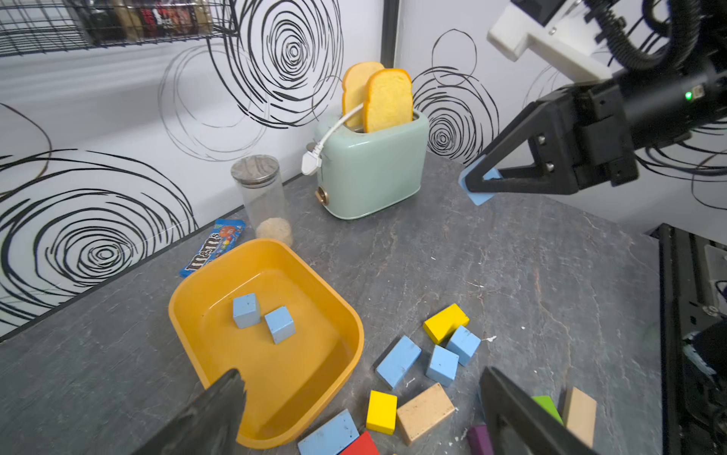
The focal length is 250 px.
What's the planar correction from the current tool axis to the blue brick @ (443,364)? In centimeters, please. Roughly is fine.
Right by 10 cm, down by 19 cm.
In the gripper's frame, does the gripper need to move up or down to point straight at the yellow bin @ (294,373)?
Down.
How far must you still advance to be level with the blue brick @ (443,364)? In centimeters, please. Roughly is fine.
15 cm.
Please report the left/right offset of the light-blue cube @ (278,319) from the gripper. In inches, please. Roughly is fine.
Left by 4 in.
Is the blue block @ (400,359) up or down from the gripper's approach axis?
Down.
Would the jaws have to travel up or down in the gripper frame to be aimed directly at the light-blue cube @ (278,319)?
Down.
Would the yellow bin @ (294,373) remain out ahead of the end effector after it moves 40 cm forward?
No.
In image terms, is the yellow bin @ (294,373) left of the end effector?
Yes.
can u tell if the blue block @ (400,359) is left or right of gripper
Right.
